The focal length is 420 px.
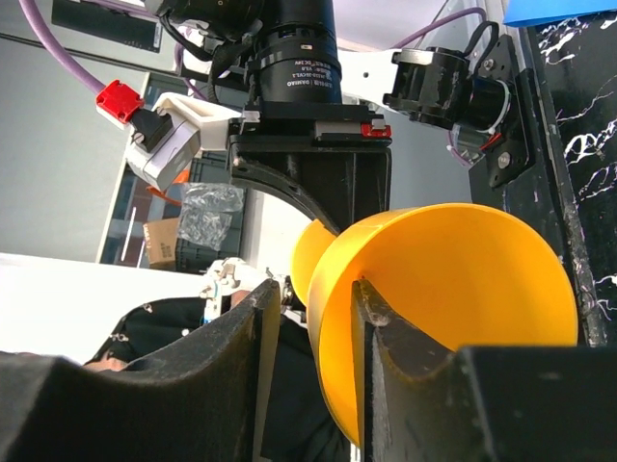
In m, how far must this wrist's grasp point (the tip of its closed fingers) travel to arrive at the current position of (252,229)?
2.439

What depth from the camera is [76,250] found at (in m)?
2.668

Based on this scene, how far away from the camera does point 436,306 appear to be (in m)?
0.171

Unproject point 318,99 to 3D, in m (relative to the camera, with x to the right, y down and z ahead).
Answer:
(0.007, -0.082, 0.262)

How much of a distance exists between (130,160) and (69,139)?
3065mm

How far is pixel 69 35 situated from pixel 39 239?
155.3cm

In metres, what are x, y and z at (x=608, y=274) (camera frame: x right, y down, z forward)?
(0.255, 0.037, 0.336)

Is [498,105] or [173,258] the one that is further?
[173,258]

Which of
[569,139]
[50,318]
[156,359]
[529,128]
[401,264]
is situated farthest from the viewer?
[50,318]

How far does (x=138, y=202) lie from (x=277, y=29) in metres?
2.786

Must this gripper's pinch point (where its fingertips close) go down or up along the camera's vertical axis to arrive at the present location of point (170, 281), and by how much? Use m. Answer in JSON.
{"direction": "down", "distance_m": 0.284}

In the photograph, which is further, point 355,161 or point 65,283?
point 65,283

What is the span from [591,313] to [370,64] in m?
0.343

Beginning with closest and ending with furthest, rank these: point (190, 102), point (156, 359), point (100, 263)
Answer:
1. point (156, 359)
2. point (190, 102)
3. point (100, 263)

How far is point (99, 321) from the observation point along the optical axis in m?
2.413

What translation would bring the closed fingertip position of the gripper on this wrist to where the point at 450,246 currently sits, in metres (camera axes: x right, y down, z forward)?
(0.054, -0.013, 0.011)

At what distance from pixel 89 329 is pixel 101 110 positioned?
8.204 ft

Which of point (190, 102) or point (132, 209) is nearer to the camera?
point (190, 102)

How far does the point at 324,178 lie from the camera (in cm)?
26.6

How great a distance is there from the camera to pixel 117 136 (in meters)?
2.941

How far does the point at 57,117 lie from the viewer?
289.7 centimetres

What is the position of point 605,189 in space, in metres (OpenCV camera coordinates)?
(0.263, -0.037, 0.351)

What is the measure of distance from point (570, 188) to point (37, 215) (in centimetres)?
299.3

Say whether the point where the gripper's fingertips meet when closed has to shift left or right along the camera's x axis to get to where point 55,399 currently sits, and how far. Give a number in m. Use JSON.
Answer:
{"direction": "left", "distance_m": 0.024}

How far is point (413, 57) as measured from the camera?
455 mm

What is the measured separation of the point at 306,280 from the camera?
0.278 m

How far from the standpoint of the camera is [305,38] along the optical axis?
263 millimetres
